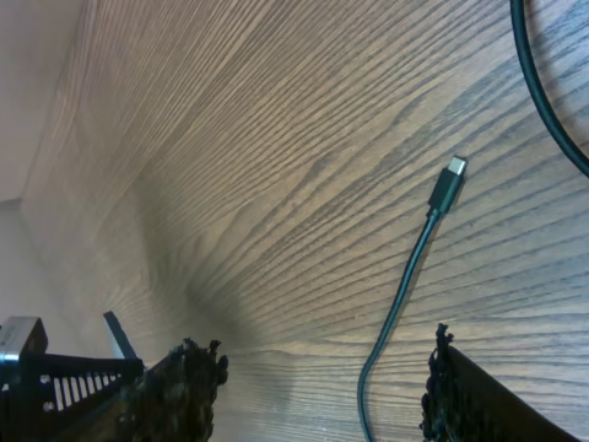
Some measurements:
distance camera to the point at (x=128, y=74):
0.392 metres.
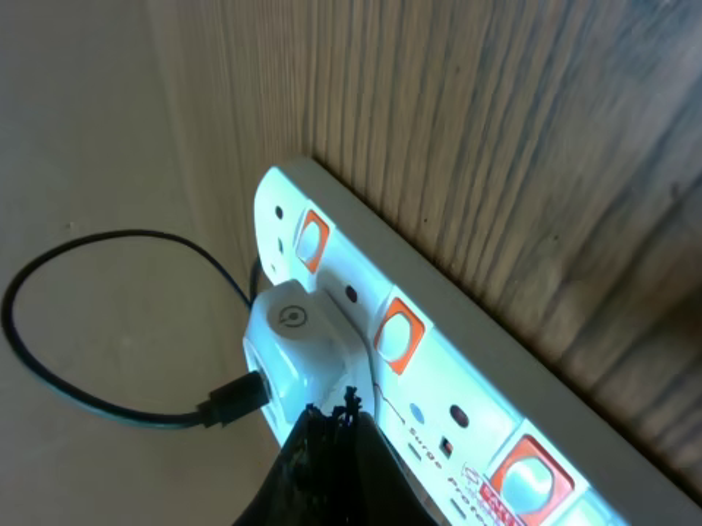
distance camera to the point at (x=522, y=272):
0.130 metres.
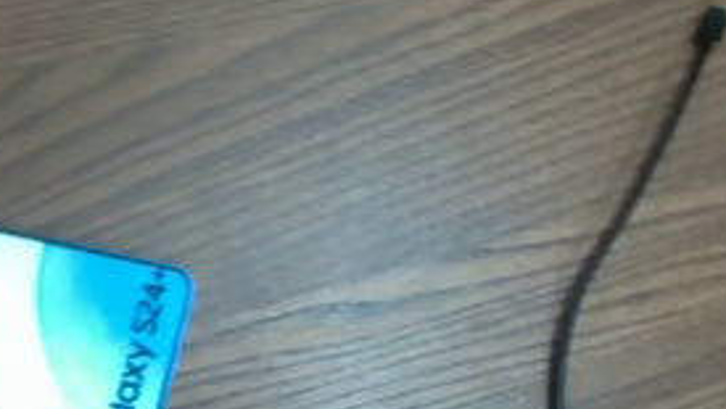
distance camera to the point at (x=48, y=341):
0.317 metres.
